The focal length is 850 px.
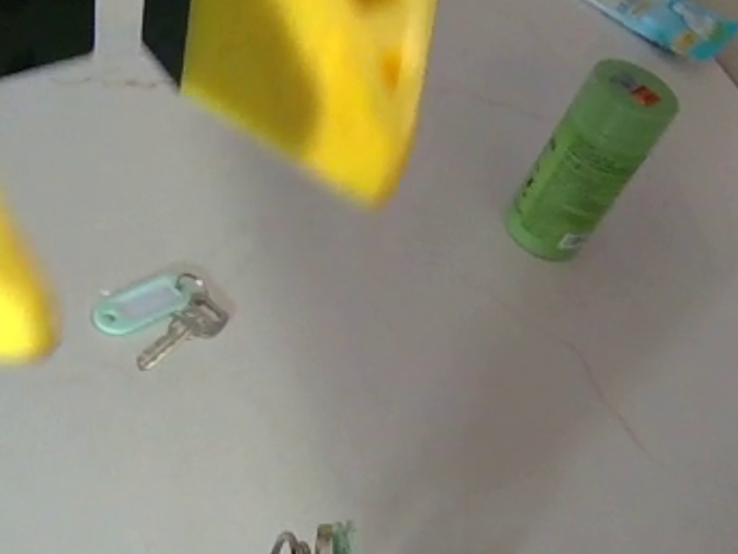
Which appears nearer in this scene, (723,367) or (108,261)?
(108,261)

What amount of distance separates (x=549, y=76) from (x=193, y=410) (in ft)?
1.36

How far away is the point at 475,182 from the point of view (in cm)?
53.8

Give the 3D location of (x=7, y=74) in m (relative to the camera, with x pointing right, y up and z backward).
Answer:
(-0.069, 0.038, -0.161)

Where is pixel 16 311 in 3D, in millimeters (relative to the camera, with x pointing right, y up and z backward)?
(-39, -4, -92)

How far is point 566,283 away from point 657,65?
0.31 metres

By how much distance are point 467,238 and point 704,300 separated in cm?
15.6

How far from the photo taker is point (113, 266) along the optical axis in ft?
1.33

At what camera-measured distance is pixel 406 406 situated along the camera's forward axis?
15.84 inches

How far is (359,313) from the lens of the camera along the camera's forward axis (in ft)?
1.42

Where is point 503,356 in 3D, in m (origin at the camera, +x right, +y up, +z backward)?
(0.070, -0.042, -0.444)

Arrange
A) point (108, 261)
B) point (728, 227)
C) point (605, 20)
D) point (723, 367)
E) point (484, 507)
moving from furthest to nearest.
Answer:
point (605, 20) > point (728, 227) > point (723, 367) > point (108, 261) > point (484, 507)

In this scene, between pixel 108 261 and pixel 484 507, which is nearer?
pixel 484 507

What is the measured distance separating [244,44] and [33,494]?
0.23 m

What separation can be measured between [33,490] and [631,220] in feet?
1.33

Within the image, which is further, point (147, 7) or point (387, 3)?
point (147, 7)

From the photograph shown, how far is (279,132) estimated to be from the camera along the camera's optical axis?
15.0 cm

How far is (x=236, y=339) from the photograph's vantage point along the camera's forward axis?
39.8 centimetres

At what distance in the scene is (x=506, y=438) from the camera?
1.337ft

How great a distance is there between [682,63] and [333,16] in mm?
681

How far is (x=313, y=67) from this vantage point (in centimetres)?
13.5

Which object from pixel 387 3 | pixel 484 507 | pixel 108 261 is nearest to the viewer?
pixel 387 3

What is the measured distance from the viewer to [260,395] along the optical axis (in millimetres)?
381
